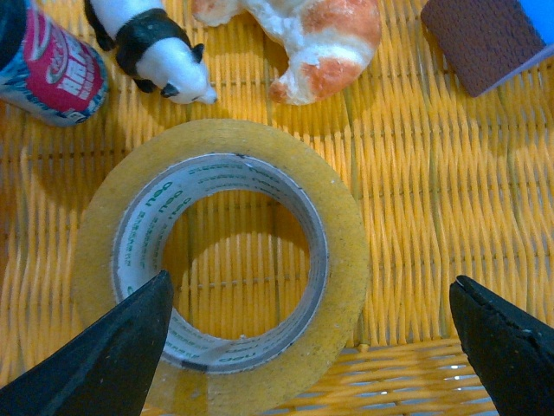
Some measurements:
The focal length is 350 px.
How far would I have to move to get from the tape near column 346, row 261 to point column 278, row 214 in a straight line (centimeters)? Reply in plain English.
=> The tape near column 346, row 261 and point column 278, row 214 sit about 6.3 centimeters from each other.
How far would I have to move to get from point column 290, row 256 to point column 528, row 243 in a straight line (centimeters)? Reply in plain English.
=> Point column 290, row 256 and point column 528, row 243 sit about 12.9 centimeters from each other.
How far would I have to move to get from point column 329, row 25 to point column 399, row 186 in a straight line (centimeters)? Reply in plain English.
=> Point column 329, row 25 and point column 399, row 186 sit about 8.9 centimeters from each other.
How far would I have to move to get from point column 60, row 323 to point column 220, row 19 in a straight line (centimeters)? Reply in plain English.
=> Point column 60, row 323 and point column 220, row 19 sit about 17.5 centimeters from each other.
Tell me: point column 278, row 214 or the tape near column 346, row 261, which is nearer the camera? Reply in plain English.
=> Of point column 278, row 214 and the tape near column 346, row 261, the one in front from the camera's view is the tape near column 346, row 261.
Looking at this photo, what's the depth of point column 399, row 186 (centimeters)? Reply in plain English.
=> Measured from the camera, point column 399, row 186 is 18.8 centimeters away.
